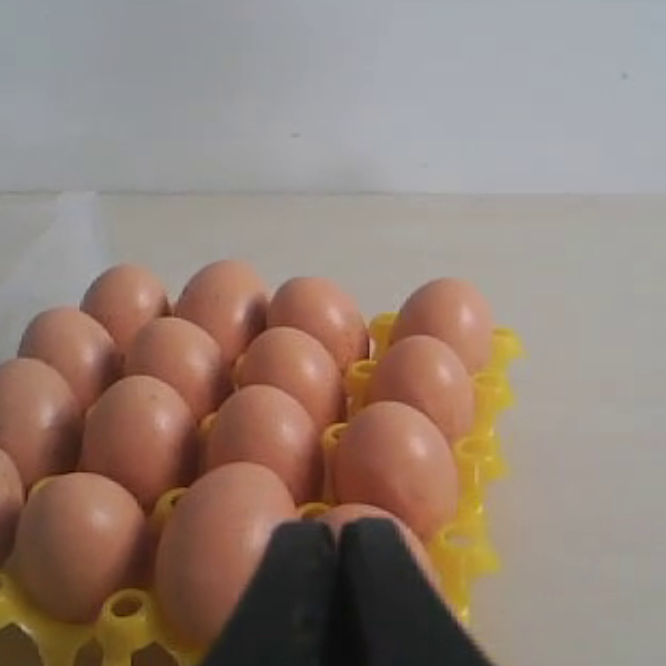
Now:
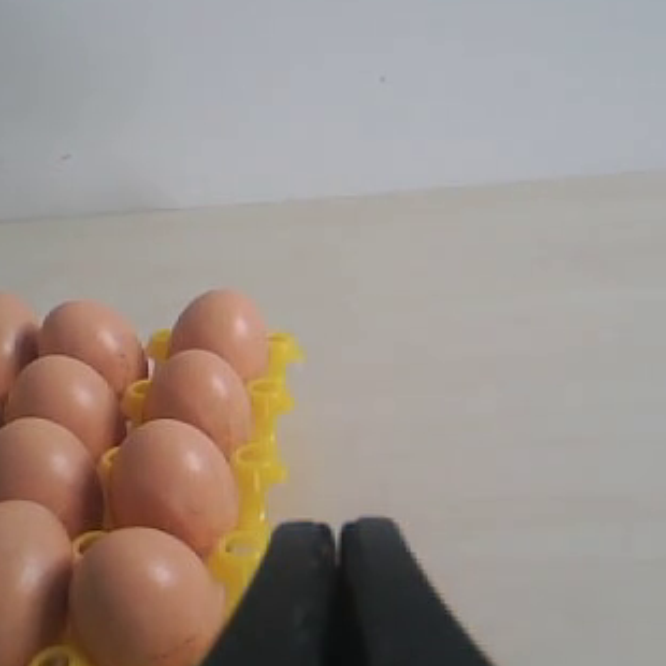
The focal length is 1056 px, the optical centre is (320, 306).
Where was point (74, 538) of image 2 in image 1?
[299, 506]
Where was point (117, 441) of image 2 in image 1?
[341, 417]
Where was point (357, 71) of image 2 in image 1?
[600, 66]
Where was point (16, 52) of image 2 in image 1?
[261, 30]
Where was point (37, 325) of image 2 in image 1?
[268, 297]
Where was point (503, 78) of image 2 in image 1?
out of view
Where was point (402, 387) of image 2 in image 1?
[626, 396]
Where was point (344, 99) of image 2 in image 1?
[583, 94]
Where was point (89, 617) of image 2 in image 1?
hidden
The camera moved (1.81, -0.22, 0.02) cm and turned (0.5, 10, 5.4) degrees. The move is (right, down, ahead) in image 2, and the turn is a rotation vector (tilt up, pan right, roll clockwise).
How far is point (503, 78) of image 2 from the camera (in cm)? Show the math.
Same point in image 1: out of view, so can't triangulate
Depth by eye ≈ 68.1 cm
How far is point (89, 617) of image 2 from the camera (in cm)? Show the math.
Same point in image 1: hidden, so can't triangulate
Depth by eye ≈ 30.9 cm
